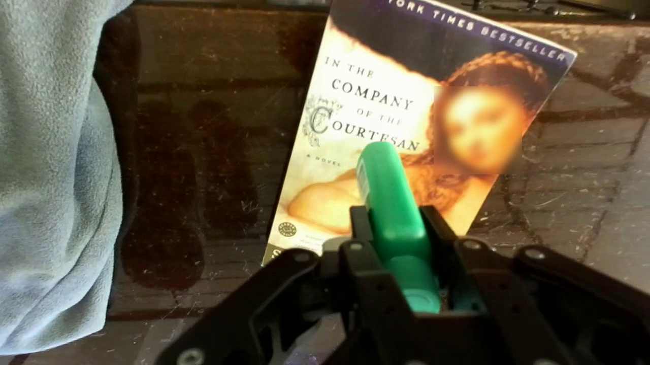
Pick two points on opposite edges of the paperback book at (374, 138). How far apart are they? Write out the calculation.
Actual size ≈ 12.6 cm
Edges: (300, 117), (499, 173)
Apparent size = √((499 − 300)² + (173 − 117)²) = 207 px
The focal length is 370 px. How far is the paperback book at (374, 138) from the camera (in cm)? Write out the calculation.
Depth = focal length × actual size ÷ apparent size = 370 × 12.6 ÷ 207 = 22.5 cm
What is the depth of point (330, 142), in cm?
22.3
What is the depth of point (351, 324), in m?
0.107
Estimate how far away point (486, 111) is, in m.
0.211
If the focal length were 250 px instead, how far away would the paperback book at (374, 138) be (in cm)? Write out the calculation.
Depth = focal length × actual size ÷ apparent size = 250 × 12.6 ÷ 207 = 15.2 cm
